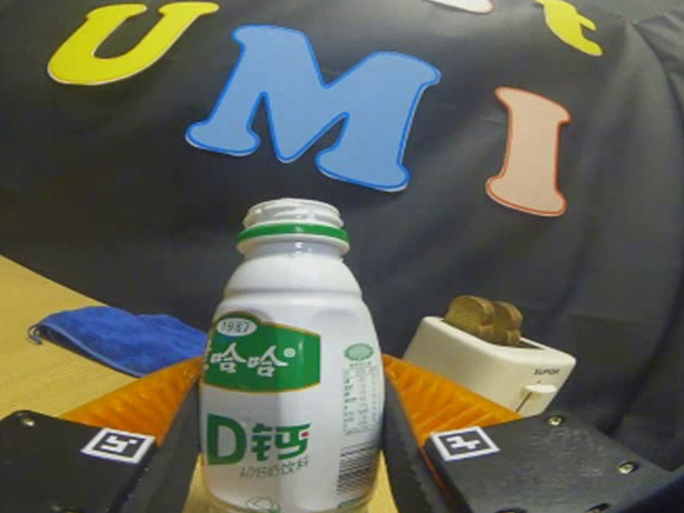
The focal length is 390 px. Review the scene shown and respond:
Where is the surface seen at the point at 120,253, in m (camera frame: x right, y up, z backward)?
(-0.394, 0.006, -0.616)

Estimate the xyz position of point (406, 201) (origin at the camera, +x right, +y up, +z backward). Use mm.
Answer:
(107, 99, -616)

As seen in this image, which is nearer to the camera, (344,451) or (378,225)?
(344,451)

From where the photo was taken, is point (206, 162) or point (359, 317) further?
point (206, 162)

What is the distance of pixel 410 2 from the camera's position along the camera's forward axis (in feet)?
2.07

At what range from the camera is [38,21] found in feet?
1.81

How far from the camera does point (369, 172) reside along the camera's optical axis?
24.33 inches

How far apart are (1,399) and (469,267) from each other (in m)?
0.64

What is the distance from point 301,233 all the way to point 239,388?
0.06 meters

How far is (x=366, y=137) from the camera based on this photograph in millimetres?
619

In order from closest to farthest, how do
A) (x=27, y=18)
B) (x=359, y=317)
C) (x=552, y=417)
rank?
(x=552, y=417) < (x=359, y=317) < (x=27, y=18)

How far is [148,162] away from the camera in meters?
0.61

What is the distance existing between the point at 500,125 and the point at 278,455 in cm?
69.8

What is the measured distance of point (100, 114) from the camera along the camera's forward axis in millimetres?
615

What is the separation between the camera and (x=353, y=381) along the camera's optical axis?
108 millimetres

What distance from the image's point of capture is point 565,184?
627 millimetres

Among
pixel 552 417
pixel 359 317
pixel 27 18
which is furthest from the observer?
pixel 27 18

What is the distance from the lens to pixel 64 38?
604 mm

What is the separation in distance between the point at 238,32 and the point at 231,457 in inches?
30.77

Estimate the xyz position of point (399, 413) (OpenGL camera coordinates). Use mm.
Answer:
(19, -52, -105)

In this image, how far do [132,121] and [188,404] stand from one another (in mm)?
702

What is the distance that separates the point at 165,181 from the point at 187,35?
358mm

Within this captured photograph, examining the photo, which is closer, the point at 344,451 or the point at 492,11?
the point at 344,451
